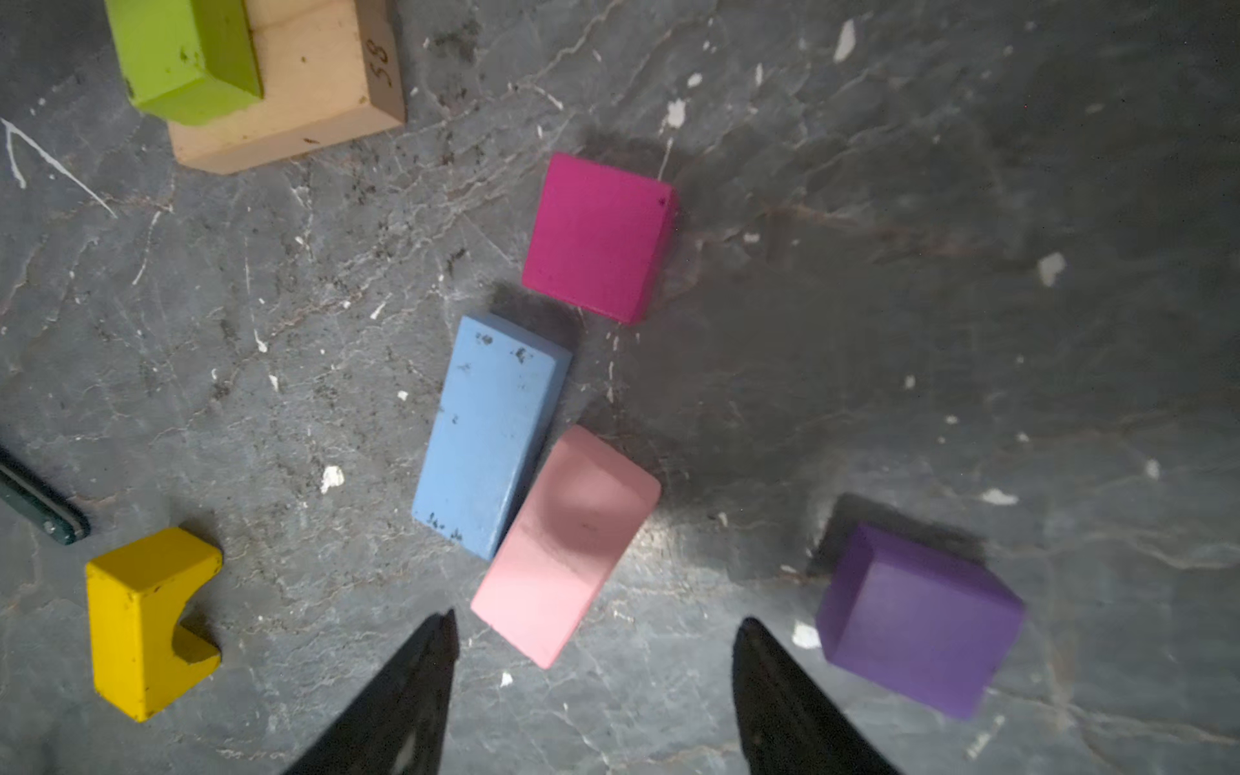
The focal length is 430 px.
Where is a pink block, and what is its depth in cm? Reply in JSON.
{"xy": [567, 543], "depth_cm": 11.5}
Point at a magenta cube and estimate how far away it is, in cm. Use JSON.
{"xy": [598, 234], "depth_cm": 9.9}
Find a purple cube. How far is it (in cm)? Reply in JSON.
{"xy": [919, 617], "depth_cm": 9.3}
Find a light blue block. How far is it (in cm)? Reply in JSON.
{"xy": [489, 436], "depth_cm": 11.6}
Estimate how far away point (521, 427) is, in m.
0.113
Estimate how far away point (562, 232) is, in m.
0.101
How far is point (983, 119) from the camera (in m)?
0.088
